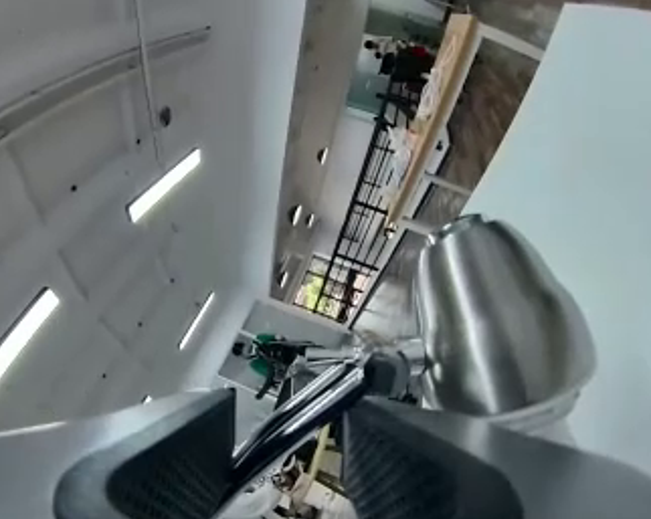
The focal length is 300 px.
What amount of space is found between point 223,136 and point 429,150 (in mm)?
3695

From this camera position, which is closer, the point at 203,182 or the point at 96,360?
the point at 96,360

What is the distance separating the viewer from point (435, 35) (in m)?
5.64

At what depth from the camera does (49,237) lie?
228.5 cm

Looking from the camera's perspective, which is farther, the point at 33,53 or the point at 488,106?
the point at 488,106

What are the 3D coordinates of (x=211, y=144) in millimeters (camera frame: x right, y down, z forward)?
(-1788, -1831, 4408)

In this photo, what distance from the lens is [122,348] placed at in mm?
4281

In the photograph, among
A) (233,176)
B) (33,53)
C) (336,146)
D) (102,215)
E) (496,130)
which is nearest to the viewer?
(33,53)

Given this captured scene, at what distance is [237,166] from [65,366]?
3.87m

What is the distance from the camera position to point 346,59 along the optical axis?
5.18m

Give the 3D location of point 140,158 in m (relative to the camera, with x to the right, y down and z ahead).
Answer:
(-2.254, -1.239, 3.210)

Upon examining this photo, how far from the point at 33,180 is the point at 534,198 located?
10.558 feet

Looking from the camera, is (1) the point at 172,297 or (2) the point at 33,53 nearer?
(2) the point at 33,53

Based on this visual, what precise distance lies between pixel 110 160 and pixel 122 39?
1.29 m

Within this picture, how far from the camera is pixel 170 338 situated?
5.47 meters

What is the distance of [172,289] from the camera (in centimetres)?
535.4

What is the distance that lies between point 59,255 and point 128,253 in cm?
122.1

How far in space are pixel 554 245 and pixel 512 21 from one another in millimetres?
3523

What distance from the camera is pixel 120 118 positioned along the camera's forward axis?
2.62m

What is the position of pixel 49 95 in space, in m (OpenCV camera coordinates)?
(-2.102, -1.261, 1.606)

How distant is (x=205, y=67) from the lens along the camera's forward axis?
3.51m

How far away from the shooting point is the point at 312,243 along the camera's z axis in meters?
6.02

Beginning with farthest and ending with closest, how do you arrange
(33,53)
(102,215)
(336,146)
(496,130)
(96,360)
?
(336,146) > (96,360) > (102,215) > (496,130) > (33,53)
